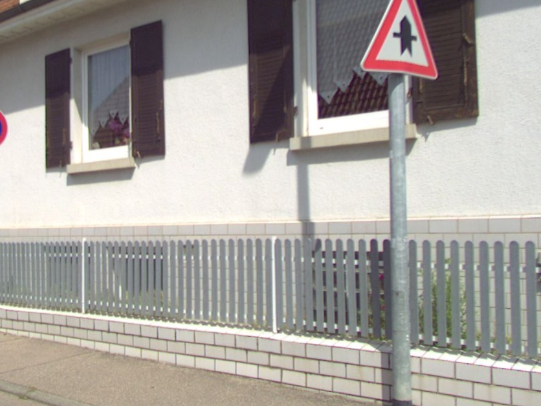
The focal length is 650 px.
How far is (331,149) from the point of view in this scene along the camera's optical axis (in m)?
6.93

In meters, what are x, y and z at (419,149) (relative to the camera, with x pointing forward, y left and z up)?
(6.47, -1.34, 0.48)

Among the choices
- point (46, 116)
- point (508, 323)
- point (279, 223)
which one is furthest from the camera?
point (46, 116)

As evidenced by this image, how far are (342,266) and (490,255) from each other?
115 cm

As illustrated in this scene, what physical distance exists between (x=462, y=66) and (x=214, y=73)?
2799 millimetres

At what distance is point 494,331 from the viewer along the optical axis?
233 inches

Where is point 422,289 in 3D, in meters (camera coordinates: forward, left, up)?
(6.15, -1.31, -0.75)

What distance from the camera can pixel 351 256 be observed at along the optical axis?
5701 millimetres

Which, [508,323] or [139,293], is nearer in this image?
[508,323]

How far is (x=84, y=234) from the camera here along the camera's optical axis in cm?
865

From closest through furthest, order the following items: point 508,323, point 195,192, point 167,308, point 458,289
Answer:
point 508,323 → point 458,289 → point 167,308 → point 195,192

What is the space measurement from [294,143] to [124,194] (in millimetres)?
2567

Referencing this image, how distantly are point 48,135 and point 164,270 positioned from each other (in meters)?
3.19

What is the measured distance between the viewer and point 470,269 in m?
5.29

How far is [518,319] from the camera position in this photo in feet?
19.6

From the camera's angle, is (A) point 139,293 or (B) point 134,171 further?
(B) point 134,171

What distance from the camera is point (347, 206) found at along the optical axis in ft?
22.4

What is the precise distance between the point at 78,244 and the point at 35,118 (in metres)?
2.85

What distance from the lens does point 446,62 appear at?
5604 mm

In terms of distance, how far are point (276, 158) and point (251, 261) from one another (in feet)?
4.85

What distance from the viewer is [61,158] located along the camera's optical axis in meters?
8.97

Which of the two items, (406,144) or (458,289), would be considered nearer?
(458,289)

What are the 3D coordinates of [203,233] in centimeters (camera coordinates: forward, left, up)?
(764, 79, -35)
